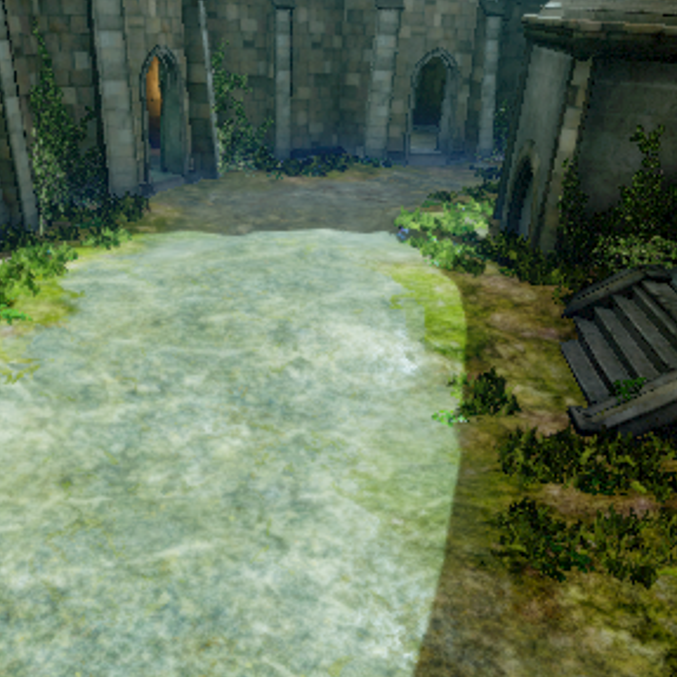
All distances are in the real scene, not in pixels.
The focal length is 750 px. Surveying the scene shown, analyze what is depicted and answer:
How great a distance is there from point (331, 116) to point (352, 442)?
21705mm

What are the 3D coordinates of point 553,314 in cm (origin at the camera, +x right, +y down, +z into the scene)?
(391, -40, 1432)

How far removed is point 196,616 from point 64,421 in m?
3.77

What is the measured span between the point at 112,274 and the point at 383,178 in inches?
546

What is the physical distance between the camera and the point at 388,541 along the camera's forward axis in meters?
8.34

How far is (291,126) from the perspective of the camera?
2826cm

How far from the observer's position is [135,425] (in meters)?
9.84

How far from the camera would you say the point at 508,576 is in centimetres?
799

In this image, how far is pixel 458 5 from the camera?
28.8 metres

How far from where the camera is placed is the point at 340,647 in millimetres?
6844

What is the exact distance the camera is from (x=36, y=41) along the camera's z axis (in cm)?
1909

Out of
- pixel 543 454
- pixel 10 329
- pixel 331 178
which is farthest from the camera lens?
pixel 331 178

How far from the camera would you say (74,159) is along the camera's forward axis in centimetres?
2049

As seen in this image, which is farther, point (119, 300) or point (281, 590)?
point (119, 300)

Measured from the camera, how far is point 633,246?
15658mm

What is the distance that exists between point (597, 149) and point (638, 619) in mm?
10428

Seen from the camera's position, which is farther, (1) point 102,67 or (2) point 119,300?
(1) point 102,67

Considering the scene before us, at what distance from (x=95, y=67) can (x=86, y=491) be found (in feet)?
48.6

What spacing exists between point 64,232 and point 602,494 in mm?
13201

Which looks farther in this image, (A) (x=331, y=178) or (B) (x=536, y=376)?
(A) (x=331, y=178)

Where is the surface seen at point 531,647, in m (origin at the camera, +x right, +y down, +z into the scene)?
(1.82, 2.95, 7.20)

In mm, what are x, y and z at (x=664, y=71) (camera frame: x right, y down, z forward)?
(6048, -4965, 14932)

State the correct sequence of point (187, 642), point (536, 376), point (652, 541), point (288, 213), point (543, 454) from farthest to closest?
point (288, 213) → point (536, 376) → point (543, 454) → point (652, 541) → point (187, 642)
